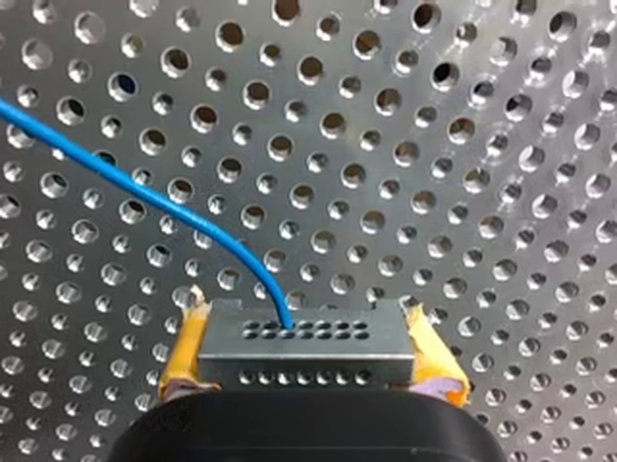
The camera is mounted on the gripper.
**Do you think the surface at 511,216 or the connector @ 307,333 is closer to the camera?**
the connector @ 307,333

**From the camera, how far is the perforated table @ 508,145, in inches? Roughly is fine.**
8 in

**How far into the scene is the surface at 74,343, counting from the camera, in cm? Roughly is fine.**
24 cm

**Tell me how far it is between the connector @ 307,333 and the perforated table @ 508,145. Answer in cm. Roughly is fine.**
13 cm

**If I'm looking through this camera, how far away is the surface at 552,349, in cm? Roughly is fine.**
25 cm

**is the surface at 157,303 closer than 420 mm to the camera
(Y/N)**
Y

